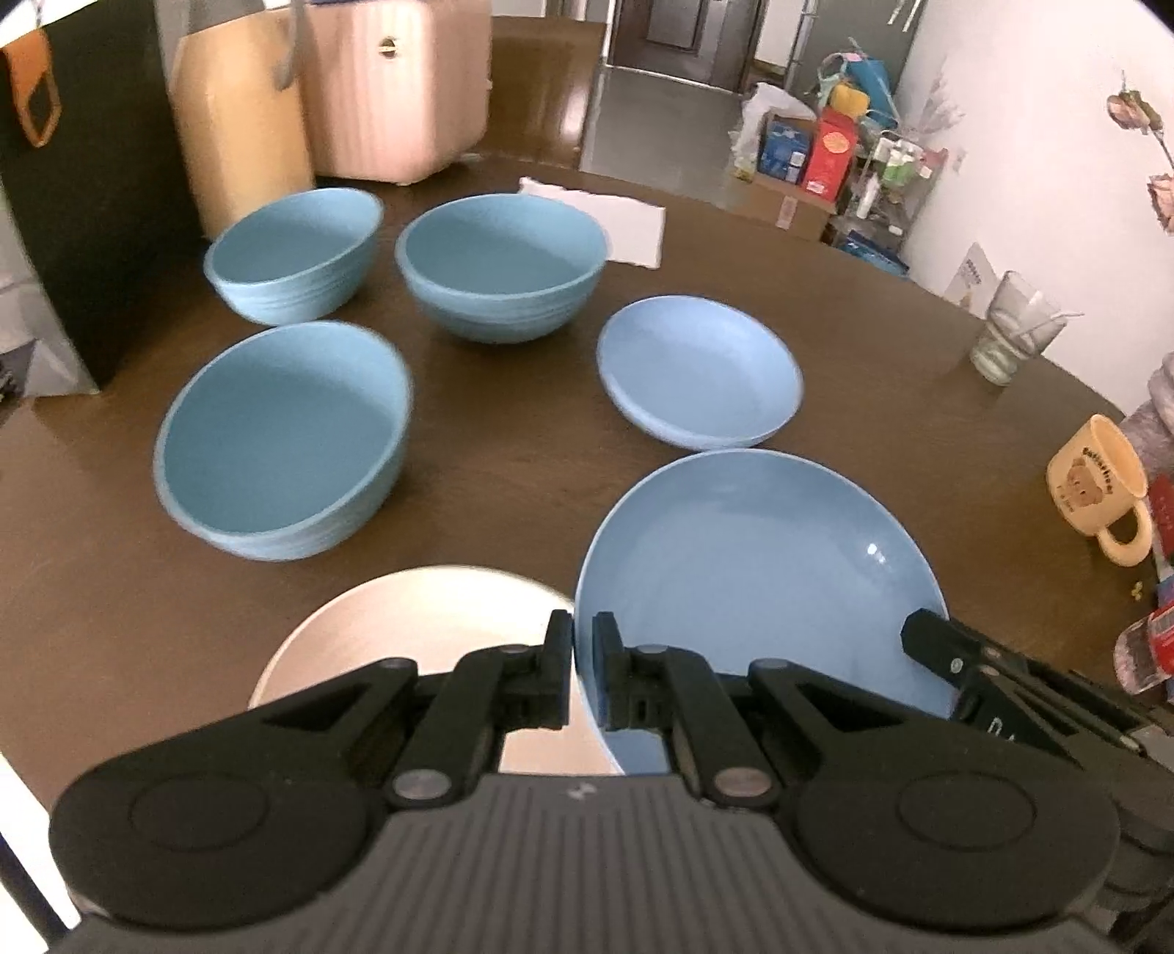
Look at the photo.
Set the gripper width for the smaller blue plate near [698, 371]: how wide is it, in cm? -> approx. 14.3 cm
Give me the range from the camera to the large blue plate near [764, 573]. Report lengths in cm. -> approx. 19.4 cm
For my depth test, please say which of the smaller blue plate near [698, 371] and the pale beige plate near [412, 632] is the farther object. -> the smaller blue plate
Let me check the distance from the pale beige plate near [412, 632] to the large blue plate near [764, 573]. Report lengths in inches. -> approx. 6.7 in
